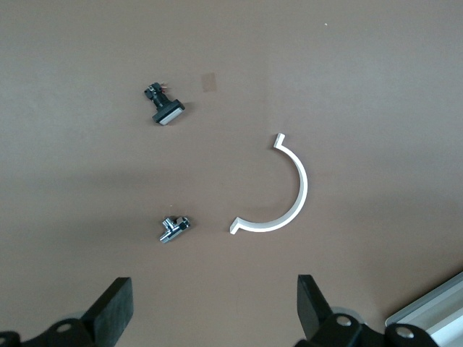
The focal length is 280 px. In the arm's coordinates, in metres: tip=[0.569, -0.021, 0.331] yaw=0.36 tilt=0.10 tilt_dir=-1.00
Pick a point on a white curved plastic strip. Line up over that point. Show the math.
White curved plastic strip: at (239, 223)
Where the gripper would land: (224, 177)
Offset right in the image ~ 0.024 m
Offset up in the image ~ -0.081 m
Image right, in the arm's axes = (cos(yaw), sin(yaw)) = (cos(0.36), sin(0.36)) = (0.936, 0.352)
Image up, in the arm's axes = (-sin(yaw), cos(yaw)) = (-0.352, 0.936)
Move = offset right * image right + offset up * image up = 0.024 * (0.936, 0.352) + (-0.081) * (-0.352, 0.936) = (0.051, -0.067) m
New position = tip + move = (0.569, -0.021) + (0.051, -0.067) = (0.620, -0.088) m
Length of the move = sqrt(0.051**2 + (-0.067)**2) = 0.084 m
Lined up already (within 0.02 m)? 0.084 >= 0.02, so no
